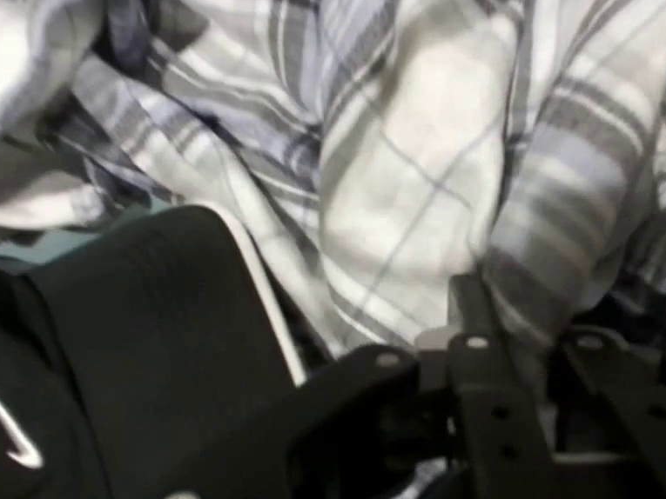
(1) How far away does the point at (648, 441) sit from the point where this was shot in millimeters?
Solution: 88 mm
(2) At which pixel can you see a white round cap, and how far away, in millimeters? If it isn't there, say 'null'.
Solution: null
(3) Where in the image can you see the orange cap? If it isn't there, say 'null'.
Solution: null
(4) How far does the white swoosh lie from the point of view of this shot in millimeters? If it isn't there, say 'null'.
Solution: 229 mm
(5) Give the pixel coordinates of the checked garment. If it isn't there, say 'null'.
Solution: (414, 151)
